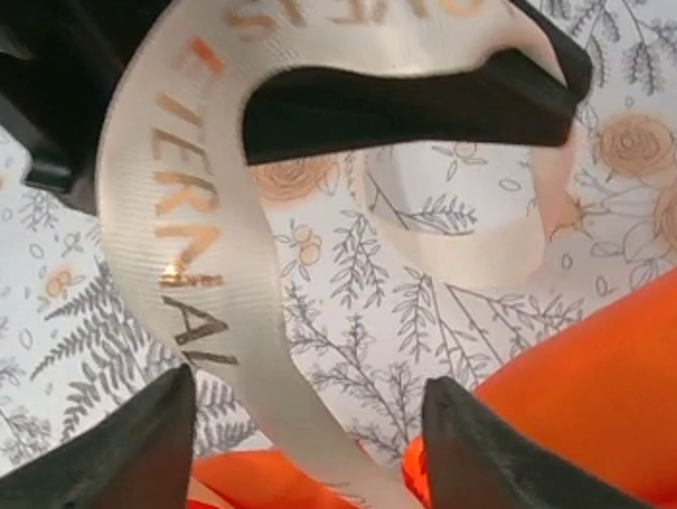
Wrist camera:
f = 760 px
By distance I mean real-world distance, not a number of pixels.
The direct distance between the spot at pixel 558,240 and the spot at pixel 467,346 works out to 53 millimeters.
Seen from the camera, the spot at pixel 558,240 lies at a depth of 289 millimeters.
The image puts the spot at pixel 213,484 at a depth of 207 millimeters.
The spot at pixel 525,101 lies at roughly 139 millimeters from the camera.
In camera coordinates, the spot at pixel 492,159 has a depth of 312 millimeters.
